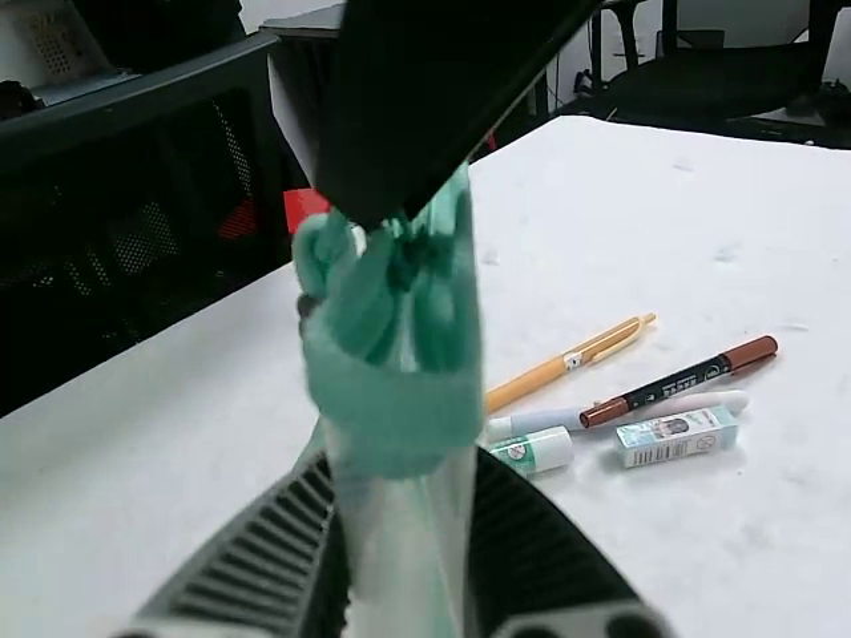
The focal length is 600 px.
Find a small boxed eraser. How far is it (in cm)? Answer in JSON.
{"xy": [677, 436], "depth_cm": 29.5}
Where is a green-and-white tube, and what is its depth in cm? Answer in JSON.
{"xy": [532, 453], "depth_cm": 30.6}
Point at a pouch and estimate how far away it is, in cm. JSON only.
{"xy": [392, 386], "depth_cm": 9.6}
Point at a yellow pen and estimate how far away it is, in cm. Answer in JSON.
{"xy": [572, 360], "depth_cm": 35.8}
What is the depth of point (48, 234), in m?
0.49
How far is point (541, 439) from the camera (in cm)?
30.9
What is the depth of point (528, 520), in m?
0.10
